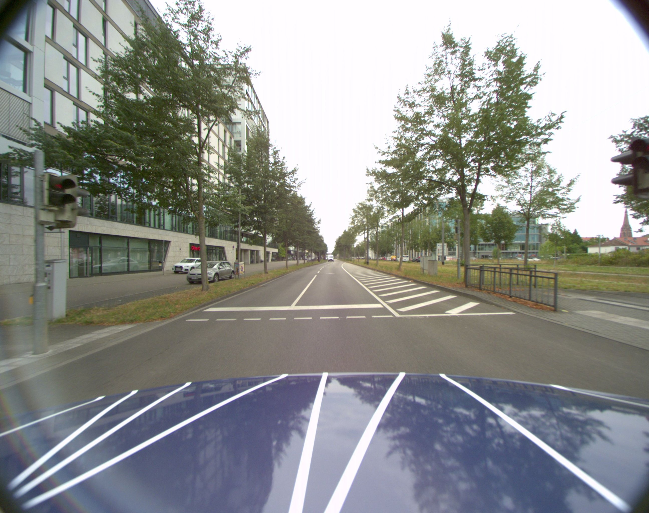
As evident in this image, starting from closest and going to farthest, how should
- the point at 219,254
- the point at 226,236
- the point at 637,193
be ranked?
1. the point at 637,193
2. the point at 219,254
3. the point at 226,236

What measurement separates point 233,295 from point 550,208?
2321 cm

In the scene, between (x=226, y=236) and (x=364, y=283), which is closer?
(x=364, y=283)

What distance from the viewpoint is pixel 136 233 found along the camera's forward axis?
72.1ft

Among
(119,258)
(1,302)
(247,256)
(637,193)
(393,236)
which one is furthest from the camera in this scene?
(393,236)

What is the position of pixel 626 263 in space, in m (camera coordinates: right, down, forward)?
(39.52, 0.55, 29.92)

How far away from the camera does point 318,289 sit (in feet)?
39.3

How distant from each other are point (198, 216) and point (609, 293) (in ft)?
57.6

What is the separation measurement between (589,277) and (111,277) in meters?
34.2

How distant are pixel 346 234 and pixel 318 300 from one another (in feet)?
167

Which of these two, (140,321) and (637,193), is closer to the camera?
(637,193)

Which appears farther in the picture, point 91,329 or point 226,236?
point 226,236

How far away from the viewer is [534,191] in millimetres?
20463

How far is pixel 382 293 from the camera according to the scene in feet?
31.8

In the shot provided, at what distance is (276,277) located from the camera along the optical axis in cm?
1837

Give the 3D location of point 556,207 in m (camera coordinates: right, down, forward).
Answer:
(17.31, -3.88, 17.12)

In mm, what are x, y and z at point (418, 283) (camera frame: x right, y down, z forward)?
(4991, 1331, 12320)

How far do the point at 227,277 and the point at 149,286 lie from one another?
178 inches

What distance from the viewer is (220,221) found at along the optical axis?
13.3 m

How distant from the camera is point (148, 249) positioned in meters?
23.8

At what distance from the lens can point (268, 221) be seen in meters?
18.2

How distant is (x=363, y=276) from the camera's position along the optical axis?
17337mm

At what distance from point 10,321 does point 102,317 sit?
2.78 m
